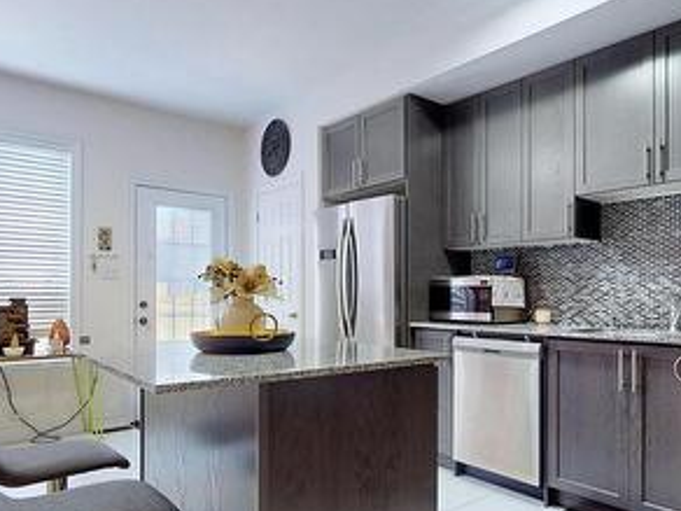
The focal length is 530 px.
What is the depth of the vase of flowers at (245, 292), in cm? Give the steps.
Opposite edges: (202, 280), (279, 280)
Actual size ≈ 26.1 cm
Size in pixels = 279 - 202 = 77 px
Depth = focal length × actual size / size in pixels = 530 × 26.1 / 77 = 179.6 cm
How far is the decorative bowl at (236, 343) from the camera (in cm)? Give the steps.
Opposite edges: (192, 343), (293, 342)
Actual size ≈ 32.7 cm
Size in pixels = √((293 - 192)² + (343 - 342)²) = 101 px
Depth = focal length × actual size / size in pixels = 530 × 32.7 / 101 = 171.6 cm
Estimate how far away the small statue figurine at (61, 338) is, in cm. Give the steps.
Opposite edges: (59, 318), (59, 354)
Actual size ≈ 26.2 cm
Size in pixels = 354 - 318 = 36 px
Depth = focal length × actual size / size in pixels = 530 × 26.2 / 36 = 385.7 cm
